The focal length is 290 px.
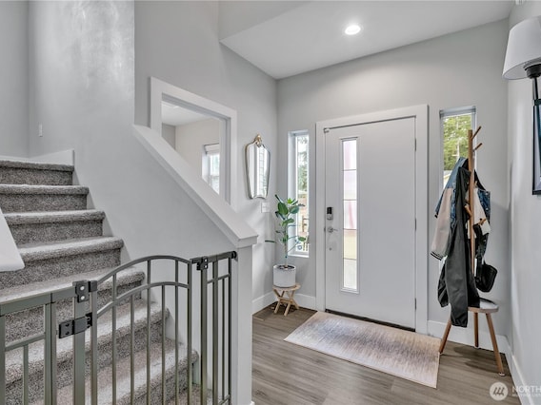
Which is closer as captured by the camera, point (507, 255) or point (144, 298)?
point (144, 298)

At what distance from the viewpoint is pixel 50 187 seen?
2187mm

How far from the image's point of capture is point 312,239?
3.32 m

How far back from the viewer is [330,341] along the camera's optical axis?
2.54 meters

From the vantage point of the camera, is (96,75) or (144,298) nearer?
(144,298)

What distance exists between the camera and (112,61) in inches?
87.8

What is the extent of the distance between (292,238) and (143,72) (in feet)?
7.50

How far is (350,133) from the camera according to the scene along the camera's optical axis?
309 cm

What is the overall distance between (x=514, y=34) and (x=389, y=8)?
52.5 inches

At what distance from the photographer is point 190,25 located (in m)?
2.53

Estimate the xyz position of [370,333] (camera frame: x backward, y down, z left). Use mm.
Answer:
(-2698, 1220, -937)

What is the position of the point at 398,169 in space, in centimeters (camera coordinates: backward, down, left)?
(-283, -32, -125)

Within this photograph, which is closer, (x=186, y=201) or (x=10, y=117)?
(x=186, y=201)

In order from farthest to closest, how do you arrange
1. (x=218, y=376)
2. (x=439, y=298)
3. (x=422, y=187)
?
(x=422, y=187) → (x=439, y=298) → (x=218, y=376)

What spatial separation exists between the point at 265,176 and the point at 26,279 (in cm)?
229

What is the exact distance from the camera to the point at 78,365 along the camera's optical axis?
3.23ft

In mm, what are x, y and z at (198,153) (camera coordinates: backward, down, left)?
(-5670, -955, 1398)

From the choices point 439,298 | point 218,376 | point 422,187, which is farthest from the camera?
point 422,187

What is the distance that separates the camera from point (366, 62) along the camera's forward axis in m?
3.00

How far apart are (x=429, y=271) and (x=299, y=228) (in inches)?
56.3

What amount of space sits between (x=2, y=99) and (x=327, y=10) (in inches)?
132

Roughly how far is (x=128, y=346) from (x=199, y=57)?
234 centimetres

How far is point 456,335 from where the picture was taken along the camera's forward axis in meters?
2.53
